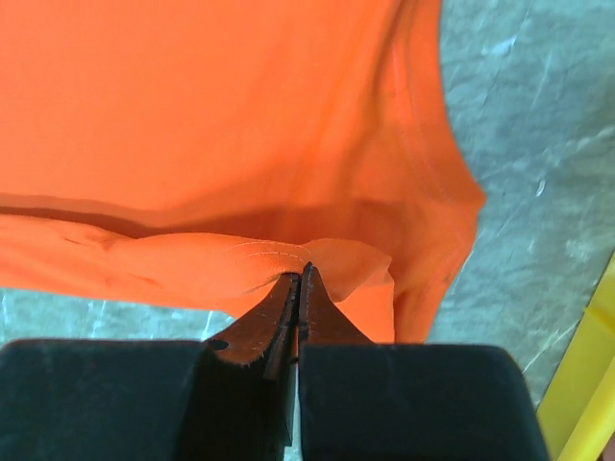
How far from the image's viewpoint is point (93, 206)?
250mm

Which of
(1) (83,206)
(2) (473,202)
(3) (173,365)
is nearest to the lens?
(3) (173,365)

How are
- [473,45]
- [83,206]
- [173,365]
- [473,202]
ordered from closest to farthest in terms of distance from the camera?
1. [173,365]
2. [473,45]
3. [473,202]
4. [83,206]

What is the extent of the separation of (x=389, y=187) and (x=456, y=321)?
0.11 meters

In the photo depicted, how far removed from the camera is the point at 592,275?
24.4 cm

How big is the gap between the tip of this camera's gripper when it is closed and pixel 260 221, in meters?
0.10

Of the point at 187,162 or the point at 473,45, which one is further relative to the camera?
the point at 187,162

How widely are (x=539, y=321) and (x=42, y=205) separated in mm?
350

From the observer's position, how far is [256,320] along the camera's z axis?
9.1cm

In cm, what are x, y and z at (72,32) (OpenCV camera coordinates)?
(-13.7, -11.1, 21.0)

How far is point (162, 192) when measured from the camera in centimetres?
24.3

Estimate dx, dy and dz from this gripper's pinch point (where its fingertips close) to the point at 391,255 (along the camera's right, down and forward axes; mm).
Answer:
(54, -1, 91)

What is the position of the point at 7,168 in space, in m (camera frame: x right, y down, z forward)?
(-0.202, -0.039, 0.245)

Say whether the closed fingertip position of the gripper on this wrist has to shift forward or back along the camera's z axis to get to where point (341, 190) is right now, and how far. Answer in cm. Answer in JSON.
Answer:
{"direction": "forward", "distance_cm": 8.0}

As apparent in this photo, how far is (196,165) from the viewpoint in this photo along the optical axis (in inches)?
9.24

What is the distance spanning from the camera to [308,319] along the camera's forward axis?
0.300ft

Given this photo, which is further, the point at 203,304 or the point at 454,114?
the point at 203,304

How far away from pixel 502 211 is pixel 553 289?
69mm

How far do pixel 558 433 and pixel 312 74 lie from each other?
0.29 metres

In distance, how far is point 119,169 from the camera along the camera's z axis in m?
0.24

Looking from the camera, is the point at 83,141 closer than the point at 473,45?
No

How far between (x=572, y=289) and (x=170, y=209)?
0.889 ft

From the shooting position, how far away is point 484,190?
0.747 ft

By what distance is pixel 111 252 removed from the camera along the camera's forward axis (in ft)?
0.80

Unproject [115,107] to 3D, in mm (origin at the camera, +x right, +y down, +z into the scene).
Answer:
(-120, -73, 225)

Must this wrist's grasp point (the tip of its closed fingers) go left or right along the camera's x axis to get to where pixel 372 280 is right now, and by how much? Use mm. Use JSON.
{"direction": "right", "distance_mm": 40}

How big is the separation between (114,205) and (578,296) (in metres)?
0.32
